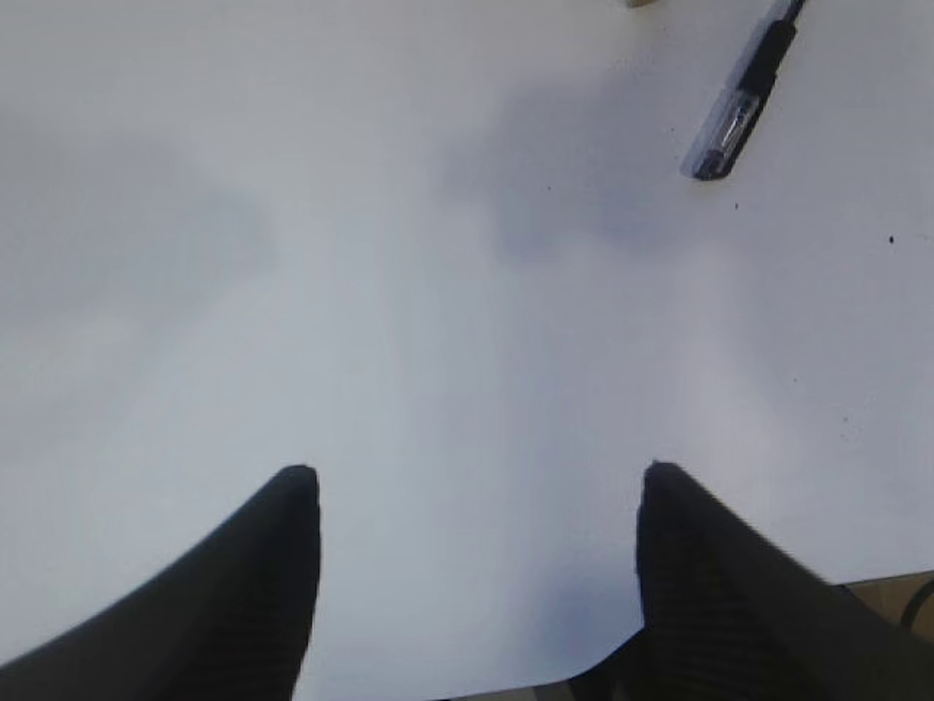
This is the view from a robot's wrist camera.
* **TCP correction for the pen located at (740, 110):** 10.3cm right / 5.0cm up
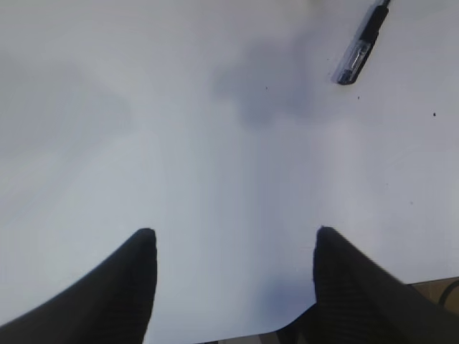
* **TCP correction for the pen located at (362, 49):** 10.2cm right / 5.4cm up
